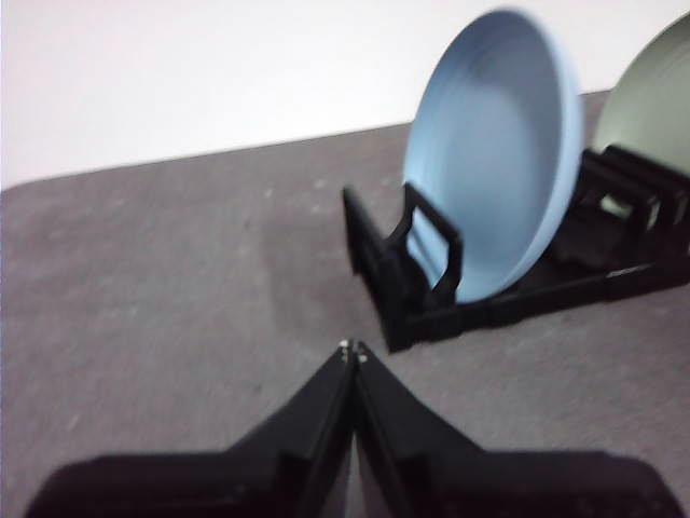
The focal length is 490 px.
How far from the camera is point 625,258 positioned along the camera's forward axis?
360 millimetres

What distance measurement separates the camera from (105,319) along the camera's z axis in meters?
0.396

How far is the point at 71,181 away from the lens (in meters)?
0.685

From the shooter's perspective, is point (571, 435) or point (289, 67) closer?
point (571, 435)

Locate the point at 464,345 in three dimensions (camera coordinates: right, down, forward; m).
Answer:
(0.075, 0.059, 0.333)

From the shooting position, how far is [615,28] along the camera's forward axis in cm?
80.3

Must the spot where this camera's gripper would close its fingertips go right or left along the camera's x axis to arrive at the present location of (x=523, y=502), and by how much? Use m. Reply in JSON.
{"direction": "right", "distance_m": 0.018}

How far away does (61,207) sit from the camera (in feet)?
1.990

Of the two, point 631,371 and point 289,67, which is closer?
point 631,371

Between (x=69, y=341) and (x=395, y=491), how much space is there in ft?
1.231

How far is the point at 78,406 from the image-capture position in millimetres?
317

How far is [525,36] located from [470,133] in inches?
3.51

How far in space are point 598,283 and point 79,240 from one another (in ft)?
1.638

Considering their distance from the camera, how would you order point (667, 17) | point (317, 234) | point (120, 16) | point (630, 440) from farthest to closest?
1. point (667, 17)
2. point (120, 16)
3. point (317, 234)
4. point (630, 440)

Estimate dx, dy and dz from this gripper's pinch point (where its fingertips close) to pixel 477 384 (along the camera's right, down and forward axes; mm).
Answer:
(76, 50, 170)

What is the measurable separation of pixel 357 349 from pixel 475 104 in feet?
1.000

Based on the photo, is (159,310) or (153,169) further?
(153,169)

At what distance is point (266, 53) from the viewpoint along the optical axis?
2.329 ft

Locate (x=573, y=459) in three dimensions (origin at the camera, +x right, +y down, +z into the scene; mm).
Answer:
(25, 23, 56)

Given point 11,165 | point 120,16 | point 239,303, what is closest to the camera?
point 239,303

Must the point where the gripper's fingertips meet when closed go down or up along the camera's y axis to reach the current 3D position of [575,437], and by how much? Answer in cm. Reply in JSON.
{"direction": "down", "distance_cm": 6.9}

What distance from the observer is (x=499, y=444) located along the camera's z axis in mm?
265

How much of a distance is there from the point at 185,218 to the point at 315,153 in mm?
223

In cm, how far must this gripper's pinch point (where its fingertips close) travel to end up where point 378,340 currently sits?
21.6

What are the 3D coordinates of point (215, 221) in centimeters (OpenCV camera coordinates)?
(-15.1, -4.2, 53.5)

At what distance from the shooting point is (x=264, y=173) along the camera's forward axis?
0.647 meters

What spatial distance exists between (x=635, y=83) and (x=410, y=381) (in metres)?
0.350
